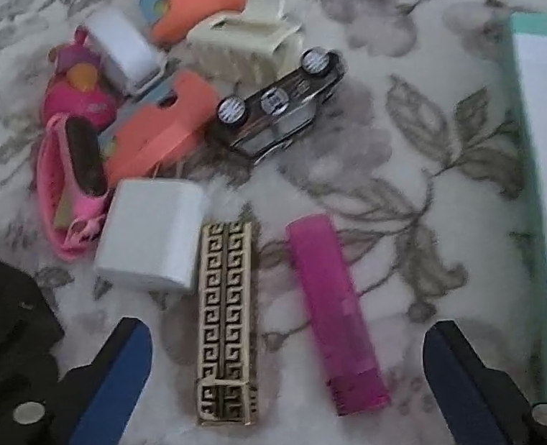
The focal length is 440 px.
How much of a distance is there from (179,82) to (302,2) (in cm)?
9.9

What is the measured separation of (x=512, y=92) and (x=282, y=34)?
115 millimetres

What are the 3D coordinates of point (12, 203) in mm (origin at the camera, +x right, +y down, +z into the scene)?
(-150, -9, 223)

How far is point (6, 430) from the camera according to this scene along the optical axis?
6.9 cm

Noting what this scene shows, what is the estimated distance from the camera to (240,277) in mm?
168

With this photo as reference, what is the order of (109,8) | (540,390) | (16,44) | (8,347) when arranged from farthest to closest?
(16,44)
(109,8)
(8,347)
(540,390)

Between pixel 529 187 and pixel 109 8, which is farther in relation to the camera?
pixel 109 8

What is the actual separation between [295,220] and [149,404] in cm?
9.7

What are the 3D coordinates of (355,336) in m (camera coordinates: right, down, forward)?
(0.030, 0.042, 0.156)

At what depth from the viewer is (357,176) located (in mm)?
192

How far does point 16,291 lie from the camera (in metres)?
0.171

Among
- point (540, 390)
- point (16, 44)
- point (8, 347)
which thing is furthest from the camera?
point (16, 44)

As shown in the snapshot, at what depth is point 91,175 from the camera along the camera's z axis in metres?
0.180

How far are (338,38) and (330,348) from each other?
0.165 metres

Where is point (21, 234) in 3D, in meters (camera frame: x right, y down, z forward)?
(-0.137, 0.007, 0.213)

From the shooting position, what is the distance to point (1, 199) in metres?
0.226

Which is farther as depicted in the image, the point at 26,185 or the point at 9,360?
the point at 26,185

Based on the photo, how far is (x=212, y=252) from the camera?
174mm

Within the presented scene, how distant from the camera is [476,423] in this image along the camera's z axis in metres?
0.077

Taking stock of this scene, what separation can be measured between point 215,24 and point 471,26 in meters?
0.145

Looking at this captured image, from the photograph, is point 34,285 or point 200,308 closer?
point 200,308

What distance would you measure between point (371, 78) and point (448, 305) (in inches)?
4.67

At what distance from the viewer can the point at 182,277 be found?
0.165 m
